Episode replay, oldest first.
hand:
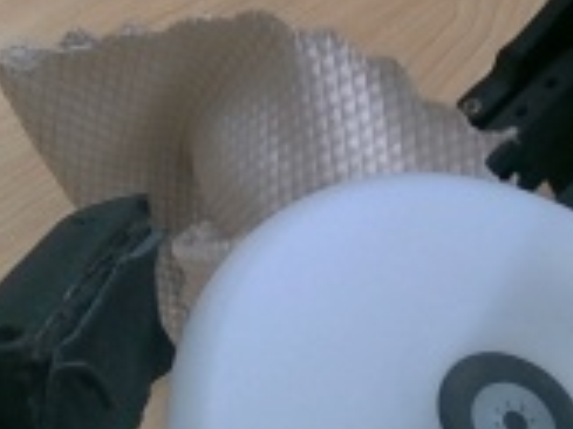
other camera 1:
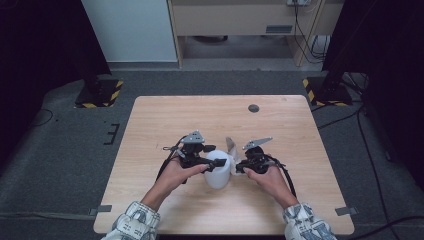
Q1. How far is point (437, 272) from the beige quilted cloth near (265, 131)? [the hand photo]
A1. 7.7 cm.

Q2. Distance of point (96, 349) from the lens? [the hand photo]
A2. 7.7 cm.

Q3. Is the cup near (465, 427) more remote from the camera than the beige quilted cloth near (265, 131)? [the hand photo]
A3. No.

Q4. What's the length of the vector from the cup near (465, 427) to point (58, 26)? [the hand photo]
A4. 25.8 cm.

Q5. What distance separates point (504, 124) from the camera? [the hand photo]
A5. 18.2 cm.

